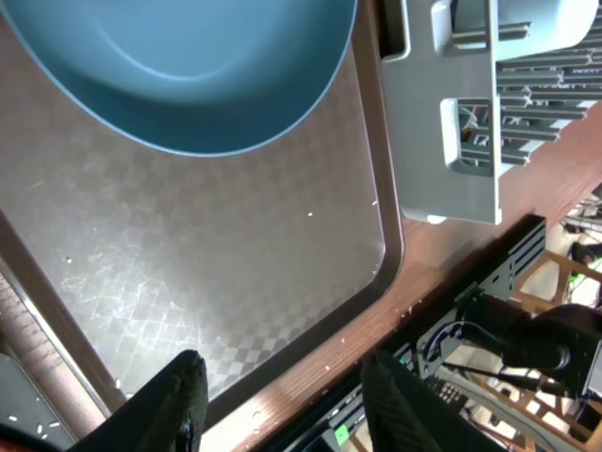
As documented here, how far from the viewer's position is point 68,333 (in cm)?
25.1

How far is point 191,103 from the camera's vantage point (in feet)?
0.842

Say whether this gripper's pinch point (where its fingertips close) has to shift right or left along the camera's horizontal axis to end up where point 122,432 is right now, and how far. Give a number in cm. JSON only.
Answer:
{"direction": "left", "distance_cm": 2.0}

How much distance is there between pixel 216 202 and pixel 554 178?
1.820ft

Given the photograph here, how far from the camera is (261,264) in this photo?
333 mm

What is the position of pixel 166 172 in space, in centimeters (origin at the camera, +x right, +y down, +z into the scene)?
(-8.9, -3.5, 26.4)

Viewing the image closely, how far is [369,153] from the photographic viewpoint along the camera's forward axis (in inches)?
14.68

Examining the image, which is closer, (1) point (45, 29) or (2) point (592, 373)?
(1) point (45, 29)

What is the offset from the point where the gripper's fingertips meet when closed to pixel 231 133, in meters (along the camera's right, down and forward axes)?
(-0.037, -0.090, 0.153)

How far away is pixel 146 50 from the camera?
23.7cm

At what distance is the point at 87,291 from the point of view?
0.253 metres

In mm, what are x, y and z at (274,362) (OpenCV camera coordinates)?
(-25, 123, 367)

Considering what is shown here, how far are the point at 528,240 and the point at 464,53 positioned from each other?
37.4 centimetres

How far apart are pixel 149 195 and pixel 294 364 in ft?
0.668

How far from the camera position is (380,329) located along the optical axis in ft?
1.516

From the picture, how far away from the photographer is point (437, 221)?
41.5 cm

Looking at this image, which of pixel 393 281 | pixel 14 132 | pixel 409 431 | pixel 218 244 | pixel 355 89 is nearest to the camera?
pixel 409 431

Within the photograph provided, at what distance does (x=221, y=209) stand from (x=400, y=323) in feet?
0.934

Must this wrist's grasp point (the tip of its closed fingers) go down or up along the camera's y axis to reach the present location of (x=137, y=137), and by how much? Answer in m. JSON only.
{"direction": "up", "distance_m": 0.078}

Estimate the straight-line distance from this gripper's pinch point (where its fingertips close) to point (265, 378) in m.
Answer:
0.283

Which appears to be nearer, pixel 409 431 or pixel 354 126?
pixel 409 431

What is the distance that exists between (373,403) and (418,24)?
30.2 cm

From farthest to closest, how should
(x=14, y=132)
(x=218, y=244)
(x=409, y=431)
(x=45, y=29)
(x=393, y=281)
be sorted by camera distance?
(x=393, y=281)
(x=218, y=244)
(x=14, y=132)
(x=45, y=29)
(x=409, y=431)

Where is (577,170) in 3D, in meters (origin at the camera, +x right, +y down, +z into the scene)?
(0.440, -0.089, 0.668)

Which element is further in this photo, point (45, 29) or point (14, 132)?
point (14, 132)

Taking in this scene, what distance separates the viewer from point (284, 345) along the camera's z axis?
374 millimetres

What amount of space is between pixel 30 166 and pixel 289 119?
0.152 meters
